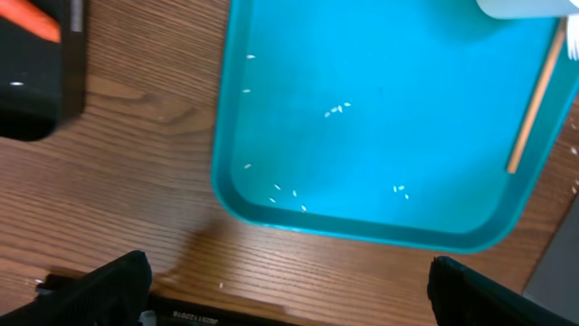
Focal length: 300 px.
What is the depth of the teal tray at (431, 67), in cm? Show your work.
Physical span ≈ 30.1 cm
Opposite edges: (220, 96), (556, 137)
Apparent span = sqrt((556 - 220)^2 + (137 - 96)^2) = 338 px
Distance = focal length * physical span / apparent span = 300 * 30.1 / 338 = 26.7 cm
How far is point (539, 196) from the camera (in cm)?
30.5
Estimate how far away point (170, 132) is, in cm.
25.7
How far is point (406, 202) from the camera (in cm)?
29.0
